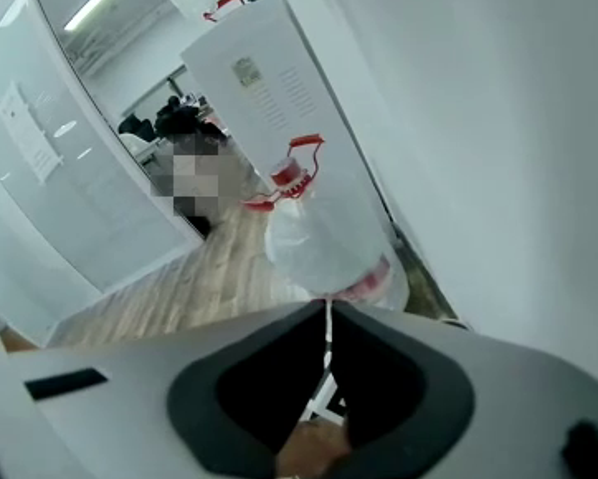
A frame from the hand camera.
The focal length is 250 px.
What distance is the spot at (299, 55) from the camera at? Answer: roughly 47.5 centimeters
Given 80 centimeters, is the bottle seen at (326, 238) nearer the camera than that? Answer: yep
From where this photo was taken, how far away is the spot at (326, 165)? Answer: roughly 65.8 centimeters
Could you estimate how far the spot at (147, 73) is from the camera? Answer: roughly 340.5 centimeters
